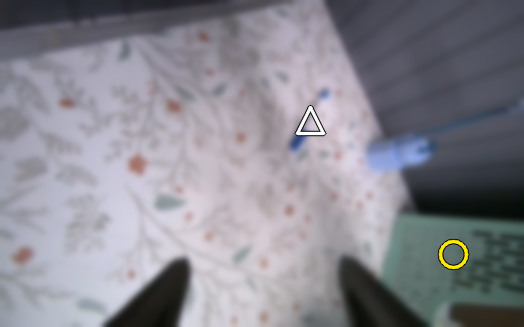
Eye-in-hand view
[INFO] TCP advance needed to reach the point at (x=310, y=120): 24.7 centimeters
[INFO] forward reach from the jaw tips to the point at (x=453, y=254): 15.1 centimeters
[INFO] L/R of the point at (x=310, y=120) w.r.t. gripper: right
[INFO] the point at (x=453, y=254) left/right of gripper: right
